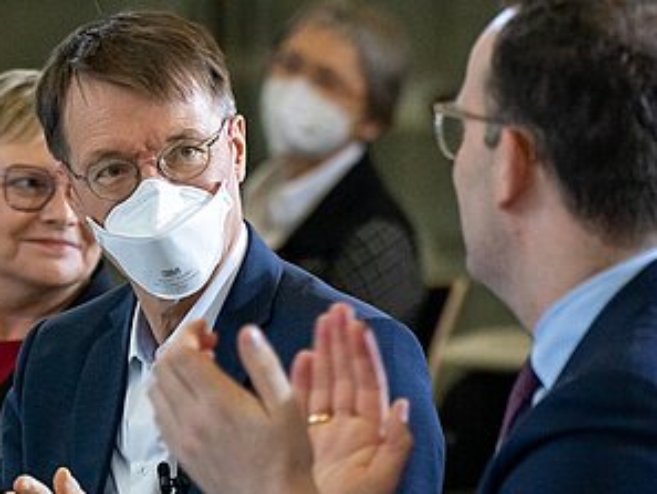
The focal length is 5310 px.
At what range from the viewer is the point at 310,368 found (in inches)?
194

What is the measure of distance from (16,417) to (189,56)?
0.58 meters

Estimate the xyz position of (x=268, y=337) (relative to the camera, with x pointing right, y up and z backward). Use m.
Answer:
(-0.07, -0.10, -5.93)

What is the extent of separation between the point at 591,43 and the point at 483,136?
0.18 meters

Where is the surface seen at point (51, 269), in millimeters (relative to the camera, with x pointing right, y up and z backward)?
(-386, -31, -7403)

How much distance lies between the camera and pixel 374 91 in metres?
11.4

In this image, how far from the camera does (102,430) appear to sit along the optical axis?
612 centimetres

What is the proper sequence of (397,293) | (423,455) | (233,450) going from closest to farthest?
(233,450) < (423,455) < (397,293)

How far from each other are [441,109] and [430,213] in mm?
9748

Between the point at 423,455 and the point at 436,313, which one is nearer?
the point at 423,455

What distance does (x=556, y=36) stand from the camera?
4725 millimetres

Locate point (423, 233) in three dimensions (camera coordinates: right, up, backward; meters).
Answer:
(0.27, 0.04, -14.93)

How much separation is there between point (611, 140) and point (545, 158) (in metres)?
0.08

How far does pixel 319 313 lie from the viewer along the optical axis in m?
5.96

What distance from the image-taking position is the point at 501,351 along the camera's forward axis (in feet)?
42.1

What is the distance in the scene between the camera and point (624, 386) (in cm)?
449

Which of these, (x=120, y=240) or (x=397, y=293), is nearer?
(x=120, y=240)

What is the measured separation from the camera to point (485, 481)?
186 inches

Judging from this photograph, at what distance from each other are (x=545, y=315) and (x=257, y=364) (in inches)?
12.1

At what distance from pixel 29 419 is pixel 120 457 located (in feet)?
0.66

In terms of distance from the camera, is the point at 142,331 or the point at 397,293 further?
the point at 397,293

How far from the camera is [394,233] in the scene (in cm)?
1036

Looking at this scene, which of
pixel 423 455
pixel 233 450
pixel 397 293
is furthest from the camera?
pixel 397 293
